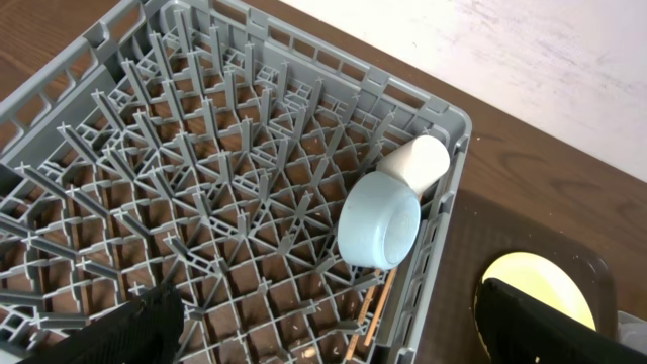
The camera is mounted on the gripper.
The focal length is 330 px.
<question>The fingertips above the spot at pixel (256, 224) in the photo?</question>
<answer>No</answer>
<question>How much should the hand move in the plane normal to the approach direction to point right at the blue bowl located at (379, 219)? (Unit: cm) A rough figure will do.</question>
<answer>6 centimeters right, 12 centimeters down</answer>
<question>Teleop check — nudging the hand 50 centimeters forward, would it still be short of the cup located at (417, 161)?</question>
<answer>No</answer>
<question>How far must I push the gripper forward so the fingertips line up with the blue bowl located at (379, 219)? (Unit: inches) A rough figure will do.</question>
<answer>9 inches</answer>
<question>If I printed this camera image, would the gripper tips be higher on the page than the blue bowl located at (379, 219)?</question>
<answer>No</answer>
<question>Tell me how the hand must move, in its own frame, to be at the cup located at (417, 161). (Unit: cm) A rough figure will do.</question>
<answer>11 centimeters right, 9 centimeters down, 31 centimeters forward</answer>
